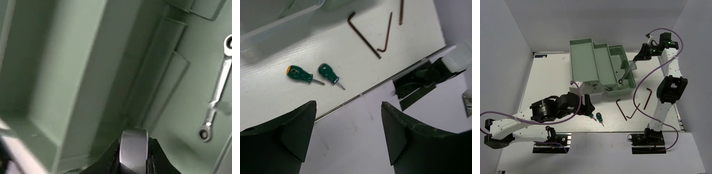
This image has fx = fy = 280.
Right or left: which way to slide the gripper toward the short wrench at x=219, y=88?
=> Right.
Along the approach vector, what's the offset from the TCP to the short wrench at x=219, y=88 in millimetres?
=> 167 millimeters.
